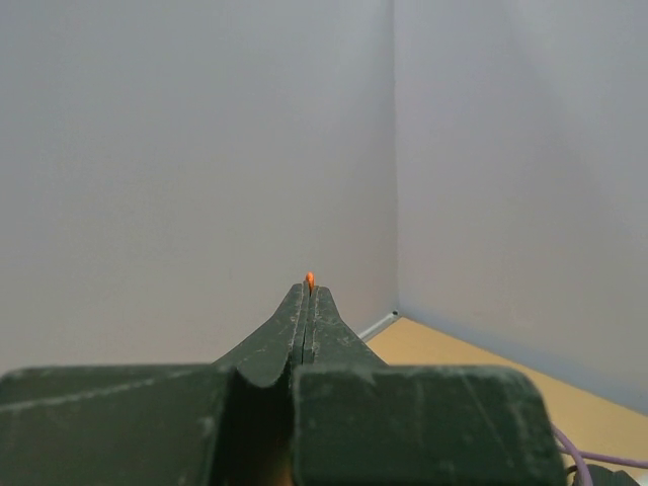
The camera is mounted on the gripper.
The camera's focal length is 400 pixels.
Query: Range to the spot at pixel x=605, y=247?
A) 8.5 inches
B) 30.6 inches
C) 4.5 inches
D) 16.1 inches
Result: B) 30.6 inches
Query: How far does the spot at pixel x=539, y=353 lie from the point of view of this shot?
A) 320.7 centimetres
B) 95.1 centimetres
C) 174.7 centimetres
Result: B) 95.1 centimetres
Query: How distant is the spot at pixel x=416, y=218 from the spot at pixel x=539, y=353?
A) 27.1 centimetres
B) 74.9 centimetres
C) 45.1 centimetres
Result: C) 45.1 centimetres
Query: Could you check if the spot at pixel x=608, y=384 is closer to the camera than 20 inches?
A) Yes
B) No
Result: B) No
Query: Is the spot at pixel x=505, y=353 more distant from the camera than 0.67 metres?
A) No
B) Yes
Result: B) Yes
